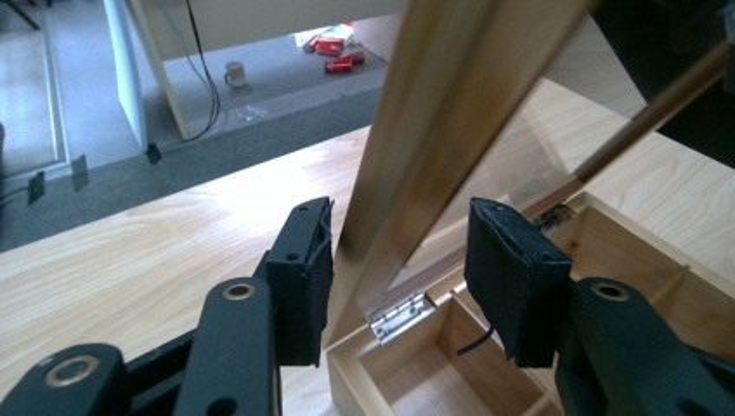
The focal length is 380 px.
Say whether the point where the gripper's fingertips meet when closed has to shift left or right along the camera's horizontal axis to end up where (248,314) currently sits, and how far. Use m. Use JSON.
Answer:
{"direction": "left", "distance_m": 0.029}

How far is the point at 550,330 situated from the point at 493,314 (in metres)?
0.01

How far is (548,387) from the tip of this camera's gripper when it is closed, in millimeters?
136

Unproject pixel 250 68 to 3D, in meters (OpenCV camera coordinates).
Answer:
(-0.635, -0.758, 2.033)

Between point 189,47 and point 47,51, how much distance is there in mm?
1452

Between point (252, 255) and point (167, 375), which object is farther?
point (252, 255)

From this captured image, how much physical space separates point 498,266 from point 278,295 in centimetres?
4.8

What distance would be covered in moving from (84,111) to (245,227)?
1841 millimetres

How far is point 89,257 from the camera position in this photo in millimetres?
326

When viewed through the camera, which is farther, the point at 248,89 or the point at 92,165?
the point at 248,89

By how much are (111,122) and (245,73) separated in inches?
25.40

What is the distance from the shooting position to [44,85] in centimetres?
184.5

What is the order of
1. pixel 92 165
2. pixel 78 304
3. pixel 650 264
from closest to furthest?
pixel 650 264
pixel 78 304
pixel 92 165

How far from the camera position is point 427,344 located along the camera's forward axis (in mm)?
252

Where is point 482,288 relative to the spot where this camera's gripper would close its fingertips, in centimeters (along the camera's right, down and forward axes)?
(1.9, 1.2, -2.2)

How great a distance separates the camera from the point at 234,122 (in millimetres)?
1665

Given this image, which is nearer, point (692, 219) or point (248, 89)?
point (692, 219)

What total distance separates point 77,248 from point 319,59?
200.3cm

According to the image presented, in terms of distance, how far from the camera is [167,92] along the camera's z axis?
1.45 metres

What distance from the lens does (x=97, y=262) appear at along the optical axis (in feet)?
1.06

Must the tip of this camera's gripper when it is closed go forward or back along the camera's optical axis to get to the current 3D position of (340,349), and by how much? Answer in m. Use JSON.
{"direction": "forward", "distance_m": 0.083}

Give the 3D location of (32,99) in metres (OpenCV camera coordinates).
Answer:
(-1.570, -0.508, 1.748)

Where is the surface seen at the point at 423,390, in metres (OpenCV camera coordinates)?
(0.037, 0.121, 0.247)

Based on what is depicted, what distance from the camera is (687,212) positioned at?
1.237ft

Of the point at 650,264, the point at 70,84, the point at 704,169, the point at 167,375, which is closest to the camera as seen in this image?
the point at 167,375

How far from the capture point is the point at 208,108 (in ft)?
5.70

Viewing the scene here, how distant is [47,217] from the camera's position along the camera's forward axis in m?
1.24
